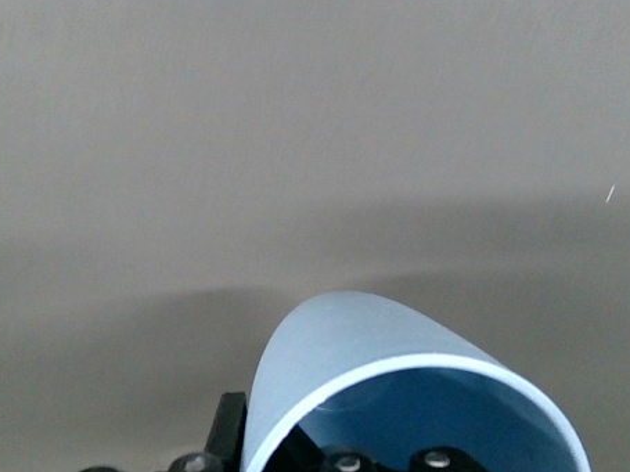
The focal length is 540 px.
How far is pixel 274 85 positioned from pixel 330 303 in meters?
0.11

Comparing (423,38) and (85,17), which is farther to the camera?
(423,38)

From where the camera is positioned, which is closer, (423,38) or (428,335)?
(428,335)

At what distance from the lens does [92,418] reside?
0.29 m

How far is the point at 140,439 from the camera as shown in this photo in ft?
0.96

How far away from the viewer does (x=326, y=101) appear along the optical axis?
26.0 centimetres

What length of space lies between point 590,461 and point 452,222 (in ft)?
0.61

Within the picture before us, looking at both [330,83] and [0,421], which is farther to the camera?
[0,421]

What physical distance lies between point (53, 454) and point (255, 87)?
8.94 inches

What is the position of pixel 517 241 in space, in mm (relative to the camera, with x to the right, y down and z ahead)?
(108, 3, 292)

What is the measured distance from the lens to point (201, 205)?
26.5 cm

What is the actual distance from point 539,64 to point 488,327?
14.0 cm

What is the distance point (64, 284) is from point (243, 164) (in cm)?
10.9

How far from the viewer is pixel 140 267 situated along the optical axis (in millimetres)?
268

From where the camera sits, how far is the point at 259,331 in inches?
11.24

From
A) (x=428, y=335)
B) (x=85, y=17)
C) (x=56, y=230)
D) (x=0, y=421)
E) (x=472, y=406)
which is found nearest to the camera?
(x=428, y=335)

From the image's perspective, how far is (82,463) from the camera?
29.2 centimetres

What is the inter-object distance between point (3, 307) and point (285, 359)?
18.3cm

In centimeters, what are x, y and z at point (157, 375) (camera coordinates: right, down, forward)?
(-8.5, 7.5, 28.4)

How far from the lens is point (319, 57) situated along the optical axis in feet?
0.84

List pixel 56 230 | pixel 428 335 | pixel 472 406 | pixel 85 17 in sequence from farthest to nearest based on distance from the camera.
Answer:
pixel 56 230 > pixel 85 17 > pixel 472 406 > pixel 428 335

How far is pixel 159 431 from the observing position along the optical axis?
0.29 metres

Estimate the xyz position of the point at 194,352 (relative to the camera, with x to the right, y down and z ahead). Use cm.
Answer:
(-6.5, 6.2, 28.4)
